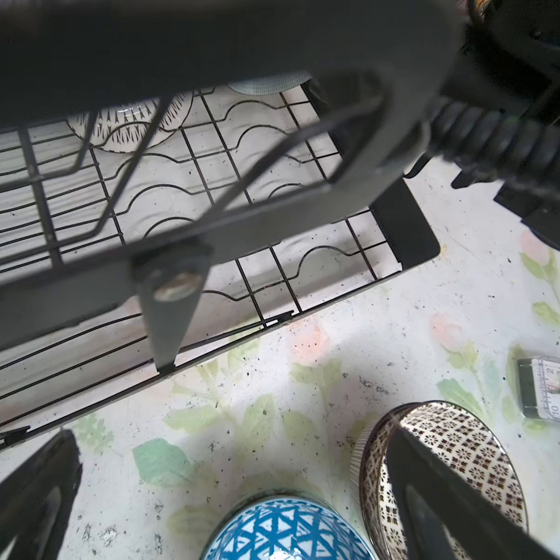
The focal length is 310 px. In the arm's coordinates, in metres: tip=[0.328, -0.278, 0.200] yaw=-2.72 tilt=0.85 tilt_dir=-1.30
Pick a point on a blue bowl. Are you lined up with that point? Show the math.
Blue bowl: at (284, 528)
Spot straight below the gripper: (193, 419)
Error right in the picture ≈ 0.052 m
Error up in the picture ≈ -0.054 m
Picture right, in the arm's axes = (cos(yaw), sin(yaw)) = (cos(-2.72), sin(-2.72)) = (-0.912, -0.409)
Picture up, in the arm's axes = (-sin(yaw), cos(yaw)) = (0.409, -0.912)
Move = error right × picture right + error up × picture up = 0.052 × (-0.912, -0.409) + (-0.054) × (0.409, -0.912) = (-0.070, 0.028) m
Target = tip + move = (0.328, -0.278) + (-0.070, 0.028) = (0.258, -0.250) m
Length of the move = √((-0.070)² + 0.028²) = 0.075 m
Lined up (within 0.02 m)? 0.075 ≥ 0.02, so no
